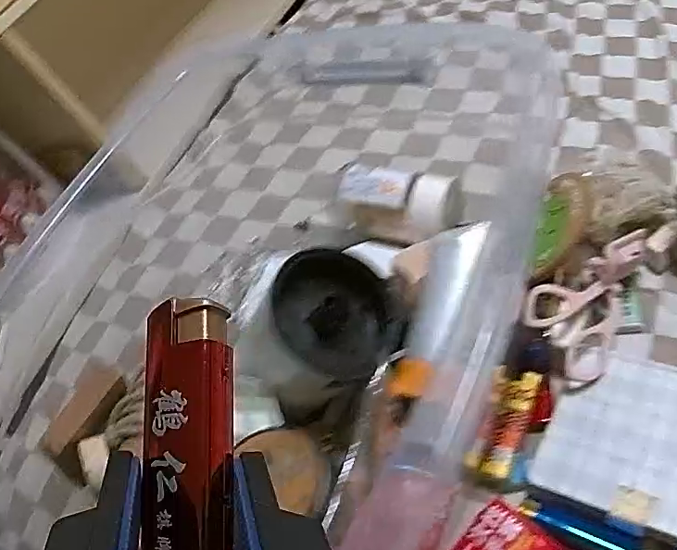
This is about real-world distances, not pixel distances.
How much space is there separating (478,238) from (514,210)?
0.056 metres

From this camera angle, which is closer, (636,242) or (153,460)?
(153,460)

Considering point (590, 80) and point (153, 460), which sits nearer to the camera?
point (153, 460)

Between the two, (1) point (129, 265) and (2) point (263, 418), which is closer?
(2) point (263, 418)

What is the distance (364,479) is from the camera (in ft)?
0.723

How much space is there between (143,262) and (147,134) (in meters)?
0.233

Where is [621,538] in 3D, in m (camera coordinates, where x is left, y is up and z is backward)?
(-0.174, -0.141, -0.277)

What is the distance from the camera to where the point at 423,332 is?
0.265m

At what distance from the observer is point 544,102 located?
242 millimetres

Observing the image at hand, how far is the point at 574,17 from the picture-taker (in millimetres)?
611

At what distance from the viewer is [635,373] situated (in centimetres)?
33.3

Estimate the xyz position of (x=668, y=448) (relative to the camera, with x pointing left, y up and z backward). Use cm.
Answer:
(-20.4, -9.4, -29.1)

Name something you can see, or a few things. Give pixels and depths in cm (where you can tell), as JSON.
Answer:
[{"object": "clear container", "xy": [533, 77]}, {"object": "red lighter", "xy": [188, 482], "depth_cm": 10.6}]

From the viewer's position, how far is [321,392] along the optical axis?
0.277 metres

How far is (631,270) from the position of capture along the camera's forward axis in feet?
1.242

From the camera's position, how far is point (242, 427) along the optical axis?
26.9 centimetres

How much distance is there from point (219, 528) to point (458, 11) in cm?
73.2

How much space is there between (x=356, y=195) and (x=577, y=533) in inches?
9.83
